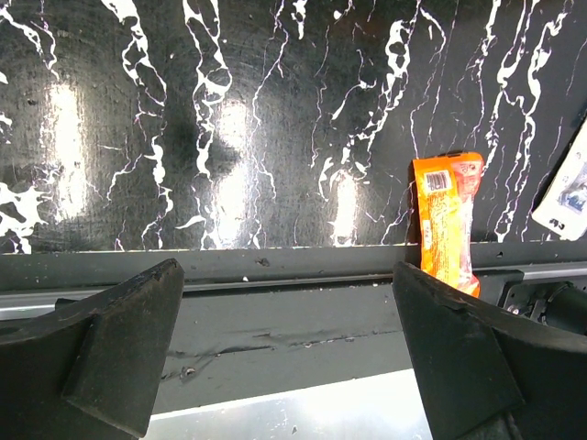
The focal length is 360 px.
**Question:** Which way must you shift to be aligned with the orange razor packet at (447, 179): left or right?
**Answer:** Right

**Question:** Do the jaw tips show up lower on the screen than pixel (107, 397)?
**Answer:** No

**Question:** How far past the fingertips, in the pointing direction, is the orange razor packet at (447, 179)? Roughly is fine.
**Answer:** Approximately 7in

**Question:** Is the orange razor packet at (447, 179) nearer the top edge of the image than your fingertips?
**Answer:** Yes

